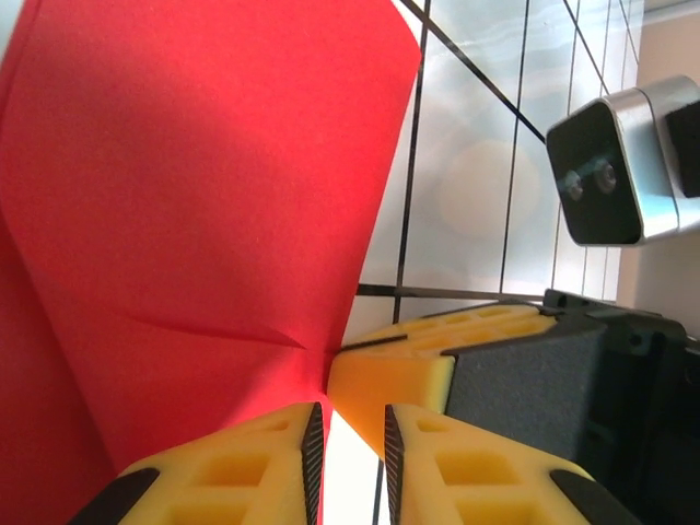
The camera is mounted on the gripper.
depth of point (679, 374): 10.6 cm
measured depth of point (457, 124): 18.2 cm
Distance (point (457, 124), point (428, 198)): 3.9 cm
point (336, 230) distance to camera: 12.8 cm
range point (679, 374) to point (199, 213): 12.2 cm
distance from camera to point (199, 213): 9.4 cm
